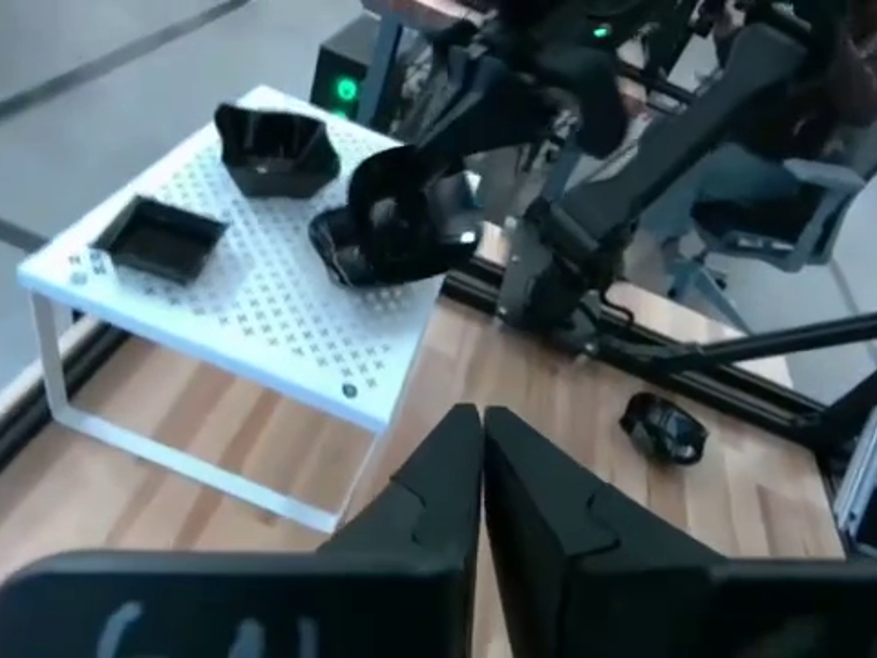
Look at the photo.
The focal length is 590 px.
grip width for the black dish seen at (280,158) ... 85 millimetres
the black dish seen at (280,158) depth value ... 449 millimetres
